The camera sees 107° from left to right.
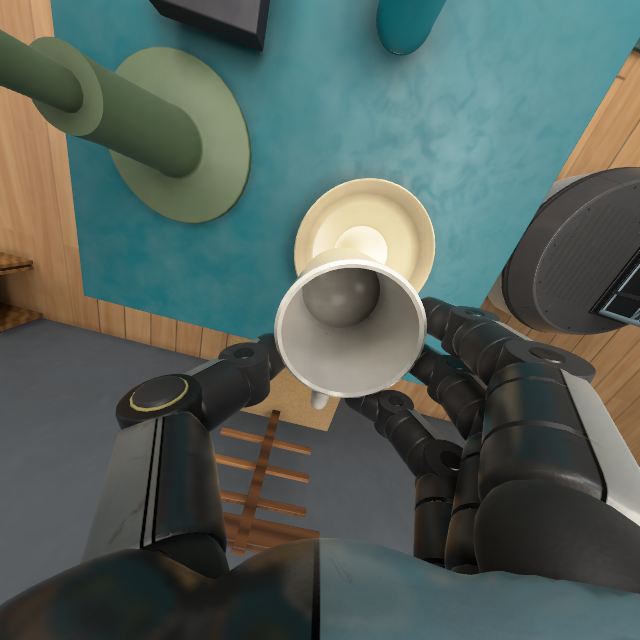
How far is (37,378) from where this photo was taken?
3.246ft

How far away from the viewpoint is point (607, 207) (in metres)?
0.754

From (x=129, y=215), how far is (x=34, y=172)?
1.258 m

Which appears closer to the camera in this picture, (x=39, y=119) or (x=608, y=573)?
(x=608, y=573)

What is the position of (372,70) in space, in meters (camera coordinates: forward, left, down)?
(0.296, -0.065, -0.311)

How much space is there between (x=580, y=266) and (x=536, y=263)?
5.74 inches

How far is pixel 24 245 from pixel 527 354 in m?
1.904

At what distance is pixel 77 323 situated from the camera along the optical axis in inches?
52.12

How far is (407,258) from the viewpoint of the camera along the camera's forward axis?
1.207ft

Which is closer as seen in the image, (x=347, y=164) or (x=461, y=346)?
(x=461, y=346)

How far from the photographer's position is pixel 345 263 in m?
0.119

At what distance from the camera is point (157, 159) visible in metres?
0.270

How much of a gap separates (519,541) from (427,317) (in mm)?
107

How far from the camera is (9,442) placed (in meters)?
0.766

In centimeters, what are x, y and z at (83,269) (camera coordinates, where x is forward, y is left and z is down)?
(40.8, 40.6, -8.7)

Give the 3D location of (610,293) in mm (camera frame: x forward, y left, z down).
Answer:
(846, -1034, -94)

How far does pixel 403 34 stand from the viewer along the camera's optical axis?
0.259 meters

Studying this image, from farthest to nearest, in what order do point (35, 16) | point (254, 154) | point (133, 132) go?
point (35, 16)
point (254, 154)
point (133, 132)

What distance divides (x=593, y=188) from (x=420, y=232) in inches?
35.53

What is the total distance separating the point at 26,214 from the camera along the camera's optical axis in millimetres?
1108

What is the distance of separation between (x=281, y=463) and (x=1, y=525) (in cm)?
74.6

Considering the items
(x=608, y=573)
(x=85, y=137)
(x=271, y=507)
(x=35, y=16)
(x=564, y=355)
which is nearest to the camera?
(x=608, y=573)
